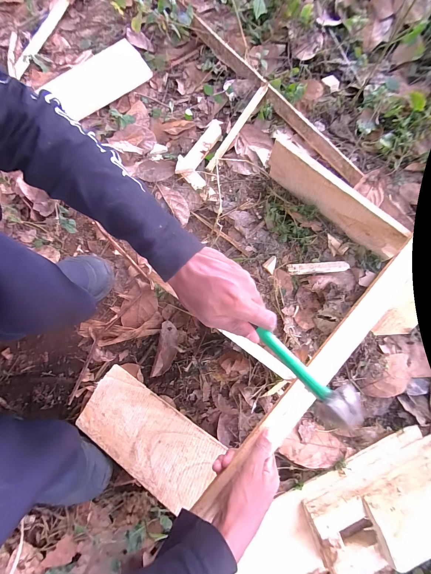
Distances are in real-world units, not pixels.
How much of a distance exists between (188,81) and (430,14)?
64.3cm

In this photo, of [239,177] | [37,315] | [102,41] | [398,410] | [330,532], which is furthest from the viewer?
[102,41]

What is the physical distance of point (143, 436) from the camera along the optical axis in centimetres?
42.5

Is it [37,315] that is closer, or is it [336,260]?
[37,315]

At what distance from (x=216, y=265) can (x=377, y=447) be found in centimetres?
45.7

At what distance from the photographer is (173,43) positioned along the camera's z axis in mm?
630

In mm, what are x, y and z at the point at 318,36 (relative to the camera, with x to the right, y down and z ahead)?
(259, -633, 617)

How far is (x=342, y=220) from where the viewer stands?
0.491 m

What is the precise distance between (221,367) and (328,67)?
2.589 ft

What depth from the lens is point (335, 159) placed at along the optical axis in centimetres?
54.4

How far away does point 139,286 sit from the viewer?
1.692ft

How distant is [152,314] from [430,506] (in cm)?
53.4

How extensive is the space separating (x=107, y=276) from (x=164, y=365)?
0.209 metres

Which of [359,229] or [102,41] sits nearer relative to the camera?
[359,229]

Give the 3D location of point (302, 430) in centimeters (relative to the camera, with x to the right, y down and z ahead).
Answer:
(15.8, 25.8, 44.1)

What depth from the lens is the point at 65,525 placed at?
41.2cm

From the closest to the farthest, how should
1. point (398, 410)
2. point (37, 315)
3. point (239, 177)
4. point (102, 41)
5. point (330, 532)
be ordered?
point (37, 315), point (330, 532), point (398, 410), point (239, 177), point (102, 41)

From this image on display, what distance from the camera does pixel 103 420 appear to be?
1.443ft

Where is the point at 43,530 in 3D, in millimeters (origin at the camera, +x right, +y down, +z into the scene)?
(-287, 406, 408)

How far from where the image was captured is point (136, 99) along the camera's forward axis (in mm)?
605

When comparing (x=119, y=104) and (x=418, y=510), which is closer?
(x=418, y=510)

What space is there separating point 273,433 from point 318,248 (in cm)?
36.8

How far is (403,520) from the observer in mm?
350
